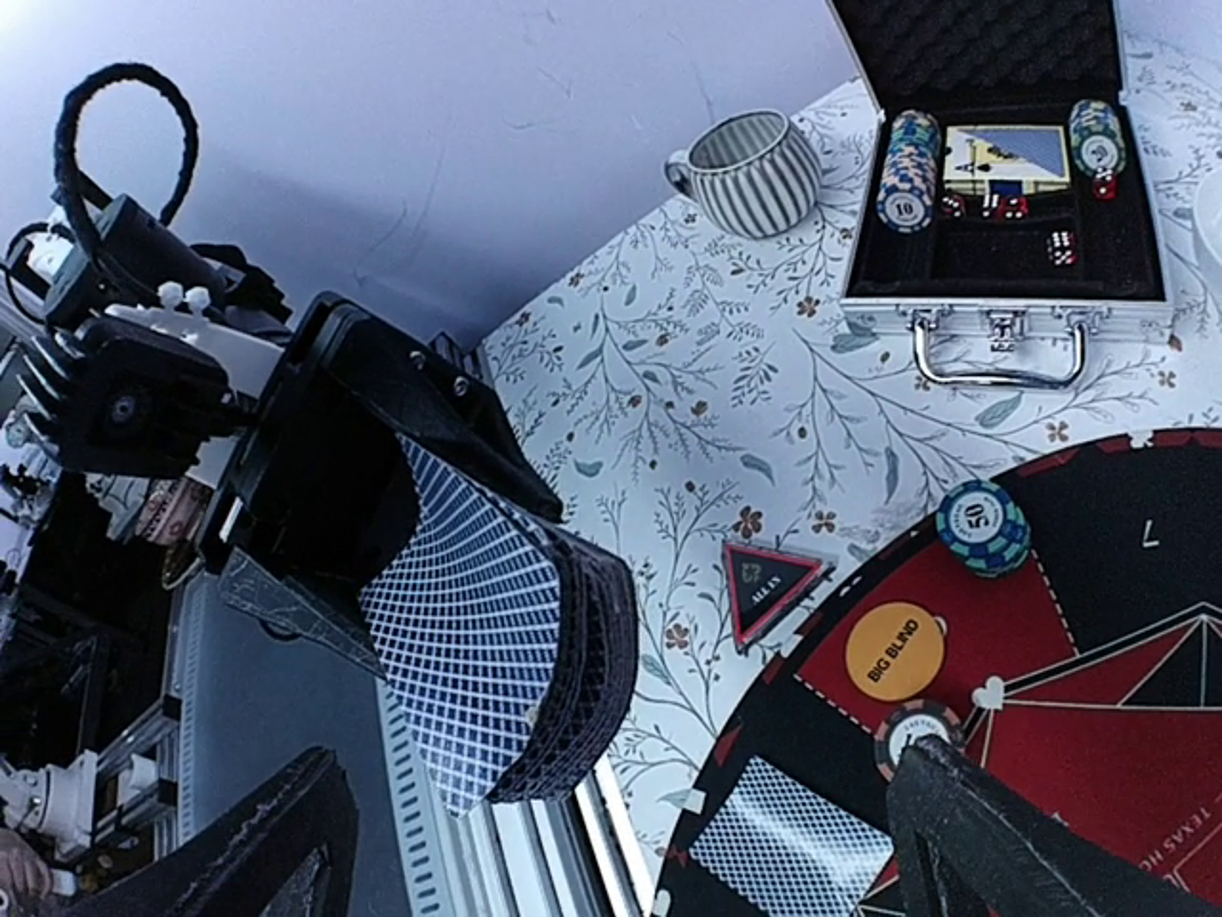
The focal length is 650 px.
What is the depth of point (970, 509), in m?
0.281
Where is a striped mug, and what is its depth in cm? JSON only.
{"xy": [747, 172], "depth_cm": 42.5}
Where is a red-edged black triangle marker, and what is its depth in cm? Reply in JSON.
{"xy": [768, 587], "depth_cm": 33.1}
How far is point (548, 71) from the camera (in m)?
0.537
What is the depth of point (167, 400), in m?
0.134
